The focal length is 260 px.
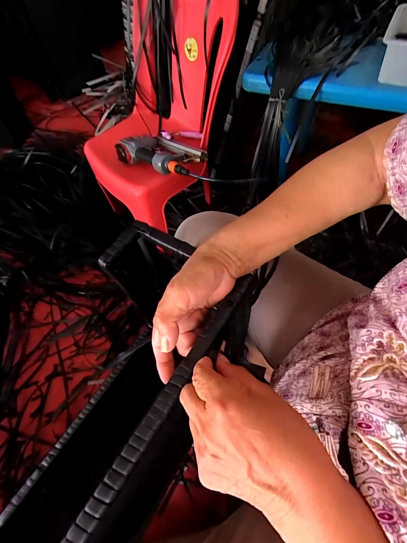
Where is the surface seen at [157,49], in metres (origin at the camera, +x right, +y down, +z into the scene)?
(-0.137, -0.667, 0.790)

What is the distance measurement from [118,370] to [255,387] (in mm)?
385

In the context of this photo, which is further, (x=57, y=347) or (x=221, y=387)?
(x=57, y=347)

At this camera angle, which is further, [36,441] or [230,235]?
[36,441]

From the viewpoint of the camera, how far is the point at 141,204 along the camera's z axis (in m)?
0.74

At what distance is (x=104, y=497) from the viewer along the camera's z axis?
21.4 cm

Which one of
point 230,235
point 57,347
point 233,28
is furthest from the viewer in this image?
point 57,347

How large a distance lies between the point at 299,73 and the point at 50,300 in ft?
3.16

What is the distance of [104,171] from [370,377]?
2.682 ft

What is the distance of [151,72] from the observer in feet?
2.71

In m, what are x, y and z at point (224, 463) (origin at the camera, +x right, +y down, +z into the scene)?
(0.014, 0.136, 0.185)

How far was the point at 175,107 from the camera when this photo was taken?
84.6 cm

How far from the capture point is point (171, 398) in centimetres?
25.1

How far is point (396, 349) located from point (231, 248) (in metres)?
0.17

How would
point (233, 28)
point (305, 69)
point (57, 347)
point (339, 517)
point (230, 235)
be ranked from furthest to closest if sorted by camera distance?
point (57, 347)
point (233, 28)
point (305, 69)
point (230, 235)
point (339, 517)

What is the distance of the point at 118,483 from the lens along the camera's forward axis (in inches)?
8.68

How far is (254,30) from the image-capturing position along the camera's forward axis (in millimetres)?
632

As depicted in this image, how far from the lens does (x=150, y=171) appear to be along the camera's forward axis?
2.468ft

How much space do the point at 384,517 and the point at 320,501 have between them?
0.145 ft

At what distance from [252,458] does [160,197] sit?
26.90 inches

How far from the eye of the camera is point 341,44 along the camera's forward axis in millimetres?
700

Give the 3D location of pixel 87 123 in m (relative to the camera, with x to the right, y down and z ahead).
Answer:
(-0.667, -0.850, 1.506)

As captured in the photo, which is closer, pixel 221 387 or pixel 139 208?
pixel 221 387
